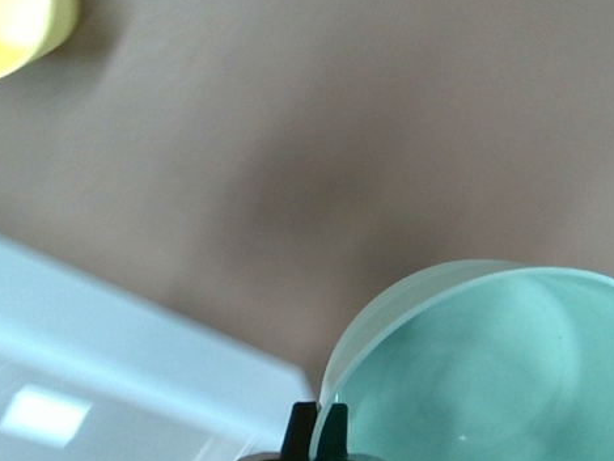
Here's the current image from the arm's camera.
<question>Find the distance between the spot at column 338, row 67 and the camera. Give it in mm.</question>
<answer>321 millimeters</answer>
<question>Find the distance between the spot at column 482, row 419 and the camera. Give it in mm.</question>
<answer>202 millimeters</answer>
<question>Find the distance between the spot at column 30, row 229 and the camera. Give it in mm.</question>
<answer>328 millimeters</answer>
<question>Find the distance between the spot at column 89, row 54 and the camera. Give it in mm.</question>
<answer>300 millimeters</answer>
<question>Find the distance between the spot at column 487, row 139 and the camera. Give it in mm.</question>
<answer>352 millimeters</answer>
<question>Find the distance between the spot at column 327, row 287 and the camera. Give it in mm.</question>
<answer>373 millimeters</answer>
